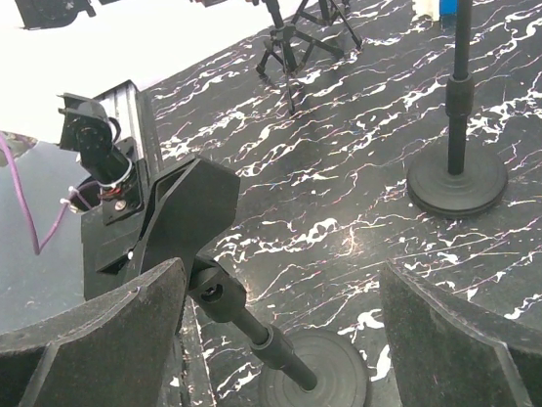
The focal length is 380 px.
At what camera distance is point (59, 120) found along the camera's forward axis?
1.784 ft

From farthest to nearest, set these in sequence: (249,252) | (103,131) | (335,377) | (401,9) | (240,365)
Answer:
(401,9) > (103,131) > (249,252) > (240,365) > (335,377)

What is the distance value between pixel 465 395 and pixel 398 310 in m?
0.044

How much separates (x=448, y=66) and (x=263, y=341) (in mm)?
517

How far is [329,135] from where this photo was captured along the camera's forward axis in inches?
22.30

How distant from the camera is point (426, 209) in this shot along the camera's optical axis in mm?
433

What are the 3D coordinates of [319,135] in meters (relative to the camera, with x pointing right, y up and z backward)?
(0.073, 0.101, -0.574)

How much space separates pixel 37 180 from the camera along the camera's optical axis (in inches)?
30.06

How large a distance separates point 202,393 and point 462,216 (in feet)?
1.114

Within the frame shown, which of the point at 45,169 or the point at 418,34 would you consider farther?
the point at 45,169

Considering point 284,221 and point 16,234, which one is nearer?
point 284,221

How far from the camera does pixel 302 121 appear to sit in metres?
0.605

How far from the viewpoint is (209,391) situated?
1.306ft

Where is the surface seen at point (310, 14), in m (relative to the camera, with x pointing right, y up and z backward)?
(0.081, 0.388, -0.795)

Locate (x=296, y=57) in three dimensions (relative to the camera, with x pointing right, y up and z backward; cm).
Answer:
(4.8, 27.0, -71.8)

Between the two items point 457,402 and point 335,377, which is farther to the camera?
point 335,377

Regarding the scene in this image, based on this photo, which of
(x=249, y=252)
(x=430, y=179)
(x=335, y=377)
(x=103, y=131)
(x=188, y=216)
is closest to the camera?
(x=188, y=216)

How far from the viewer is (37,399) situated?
0.202 feet

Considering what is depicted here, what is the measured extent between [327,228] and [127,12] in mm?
623

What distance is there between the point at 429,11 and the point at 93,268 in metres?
0.688

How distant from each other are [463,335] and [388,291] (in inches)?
2.18

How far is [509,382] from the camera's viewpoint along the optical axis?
0.198 feet

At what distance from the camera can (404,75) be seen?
59.1 centimetres
